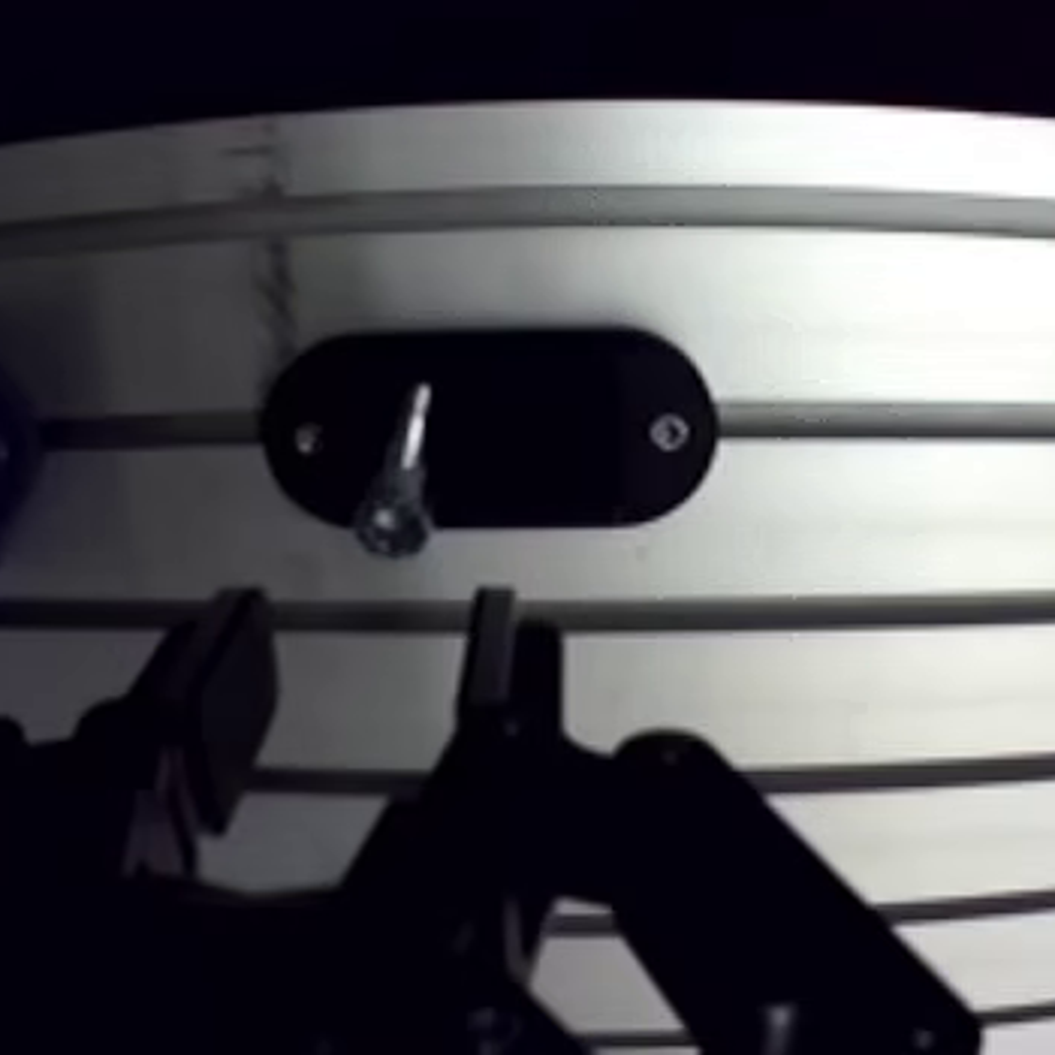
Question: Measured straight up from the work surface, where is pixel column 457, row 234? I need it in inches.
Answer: 0.0 inches

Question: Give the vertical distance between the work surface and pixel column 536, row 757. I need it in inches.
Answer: 5.9 inches

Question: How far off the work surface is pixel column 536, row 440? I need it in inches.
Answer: 0.7 inches

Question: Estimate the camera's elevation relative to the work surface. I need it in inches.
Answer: 10.3 inches

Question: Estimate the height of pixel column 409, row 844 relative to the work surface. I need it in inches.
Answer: 6.8 inches

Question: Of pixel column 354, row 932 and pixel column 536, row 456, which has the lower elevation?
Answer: pixel column 536, row 456

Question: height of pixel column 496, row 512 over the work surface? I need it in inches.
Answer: 0.7 inches

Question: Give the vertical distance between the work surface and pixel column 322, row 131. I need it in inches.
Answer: 0.0 inches

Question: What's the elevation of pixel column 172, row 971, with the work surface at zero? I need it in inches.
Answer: 7.6 inches

